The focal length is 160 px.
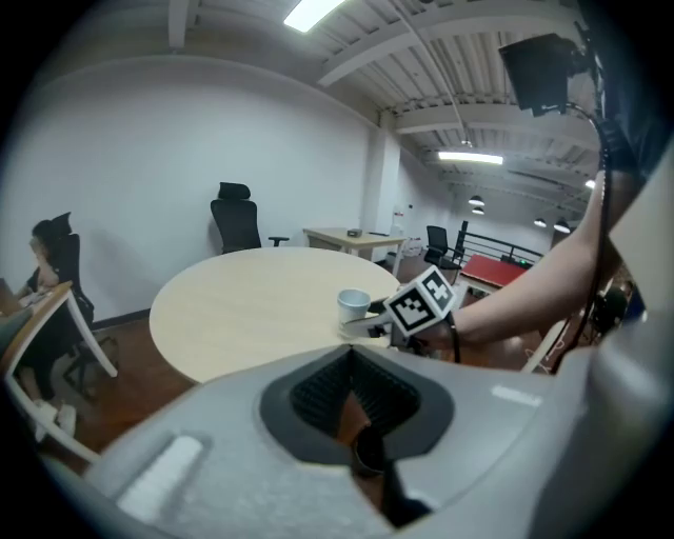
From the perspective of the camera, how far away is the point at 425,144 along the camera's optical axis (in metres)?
2.65

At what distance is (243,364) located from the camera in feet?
0.76

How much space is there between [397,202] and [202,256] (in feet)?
10.23

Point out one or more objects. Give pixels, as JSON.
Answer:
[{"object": "cups", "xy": [353, 305]}]

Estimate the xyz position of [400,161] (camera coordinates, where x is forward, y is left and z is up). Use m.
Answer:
(2.563, -1.120, 1.999)

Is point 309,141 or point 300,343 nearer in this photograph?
point 300,343

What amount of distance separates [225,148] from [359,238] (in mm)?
1461

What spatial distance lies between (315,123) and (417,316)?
2.09m

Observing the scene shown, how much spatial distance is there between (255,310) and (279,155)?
1.59 m

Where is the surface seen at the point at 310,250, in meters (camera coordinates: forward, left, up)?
(0.963, 0.189, 0.110)

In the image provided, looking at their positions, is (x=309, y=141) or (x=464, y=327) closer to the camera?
(x=464, y=327)

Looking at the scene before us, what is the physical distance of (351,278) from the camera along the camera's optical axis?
0.63 meters

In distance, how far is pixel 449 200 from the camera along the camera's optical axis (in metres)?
4.68

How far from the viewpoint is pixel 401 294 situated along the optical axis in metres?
0.20

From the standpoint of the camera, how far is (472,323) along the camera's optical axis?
0.18 meters

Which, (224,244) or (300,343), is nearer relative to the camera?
(300,343)

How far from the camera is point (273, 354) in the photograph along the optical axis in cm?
26.6

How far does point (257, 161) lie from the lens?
4.013 feet
